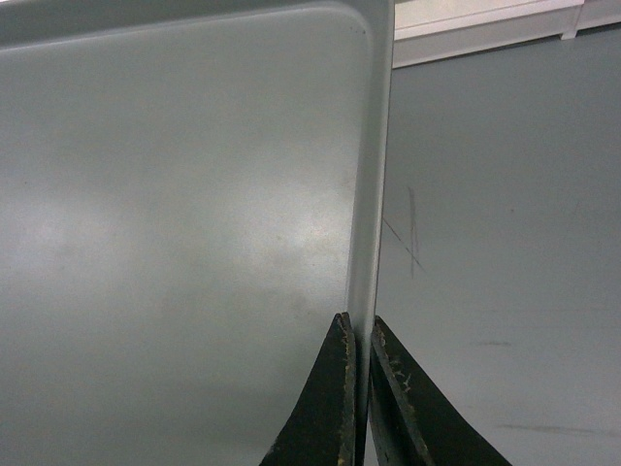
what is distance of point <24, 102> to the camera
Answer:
16.8cm.
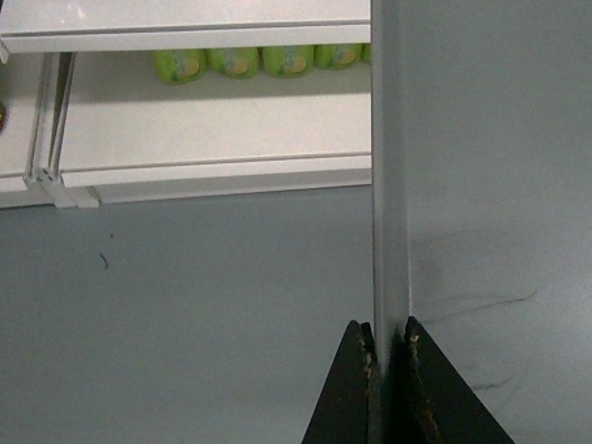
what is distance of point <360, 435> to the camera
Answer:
7.0cm.
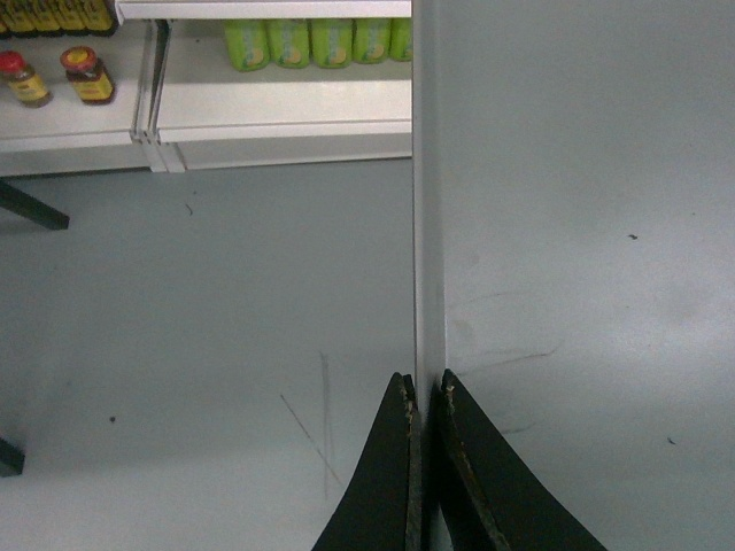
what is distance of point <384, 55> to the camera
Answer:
111.9cm.
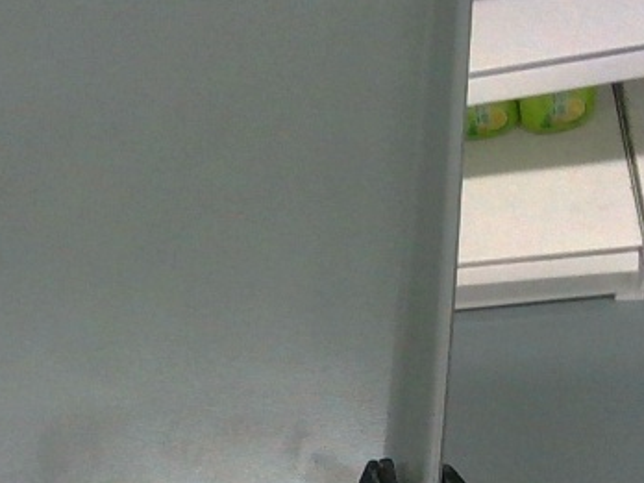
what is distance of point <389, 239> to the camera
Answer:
11.9cm.
